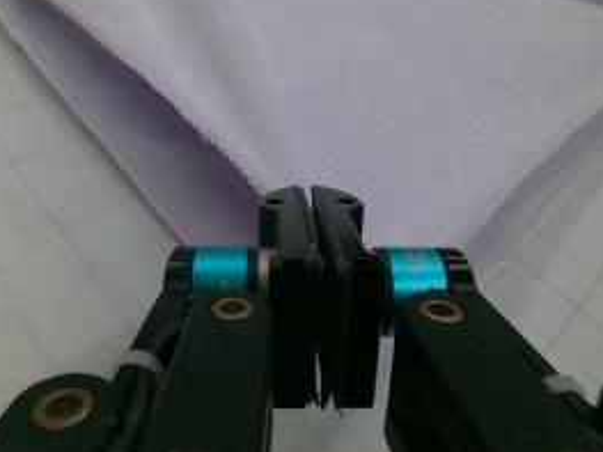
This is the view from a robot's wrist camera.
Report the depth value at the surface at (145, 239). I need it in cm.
The camera is 14.1 cm from the surface at (145, 239).
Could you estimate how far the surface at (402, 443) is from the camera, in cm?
Roughly 7.7 cm from the viewpoint.
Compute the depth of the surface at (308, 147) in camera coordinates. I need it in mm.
It's about 181 mm away.
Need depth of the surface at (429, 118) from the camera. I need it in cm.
It's roughly 21.3 cm from the lens.
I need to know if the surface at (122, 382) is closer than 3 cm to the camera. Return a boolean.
false
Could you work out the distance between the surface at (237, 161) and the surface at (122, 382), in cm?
The distance is about 9.4 cm.
